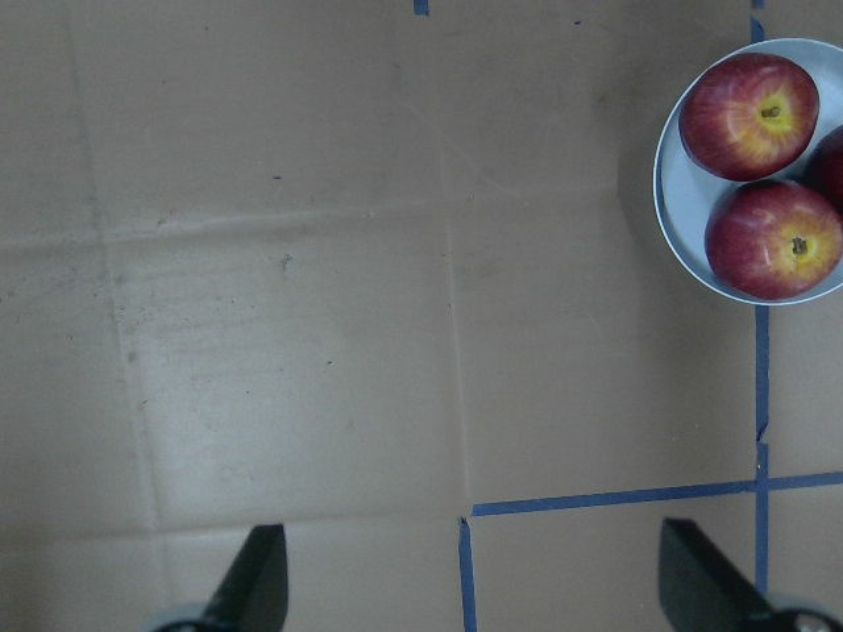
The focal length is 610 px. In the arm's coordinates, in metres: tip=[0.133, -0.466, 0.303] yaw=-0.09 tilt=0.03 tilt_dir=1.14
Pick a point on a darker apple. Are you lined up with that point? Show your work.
Darker apple: at (747, 117)
Spot straight below the gripper: (440, 363)
Offset right in the image ≈ 0.187 m
Offset up in the image ≈ 0.158 m
Image right, in the arm's axes = (cos(yaw), sin(yaw)) = (cos(-0.09), sin(-0.09)) = (0.996, -0.090)
Image up, in the arm's axes = (-sin(yaw), cos(yaw)) = (0.090, 0.996)
Move = offset right × image right + offset up × image up = 0.187 × (0.996, -0.090) + 0.158 × (0.090, 0.996) = (0.200, 0.141) m
New position = tip + move = (0.133, -0.466) + (0.200, 0.141) = (0.333, -0.325) m
Length of the move = √(0.200² + 0.141²) = 0.245 m
Lined up (within 0.02 m)? 0.245 ≥ 0.02, so no
